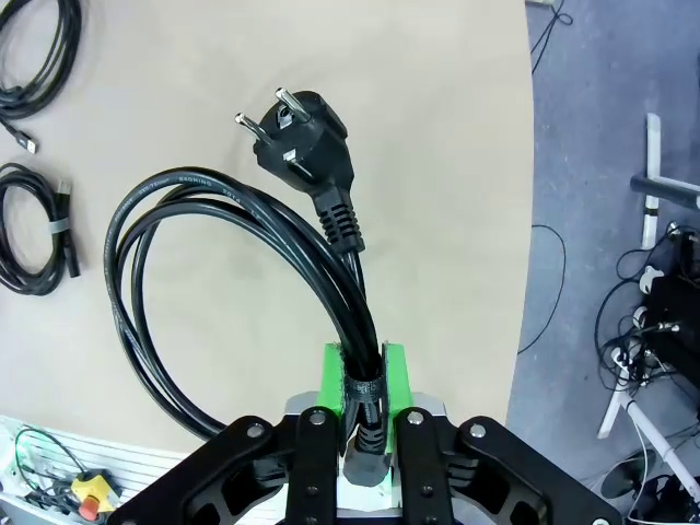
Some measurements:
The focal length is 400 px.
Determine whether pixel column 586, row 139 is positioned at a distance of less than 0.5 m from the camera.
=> no
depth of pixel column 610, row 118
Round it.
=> Pixel column 610, row 118 is at a depth of 1.08 m.
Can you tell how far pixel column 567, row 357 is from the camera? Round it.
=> From the lens, pixel column 567, row 357 is about 1.39 m away.
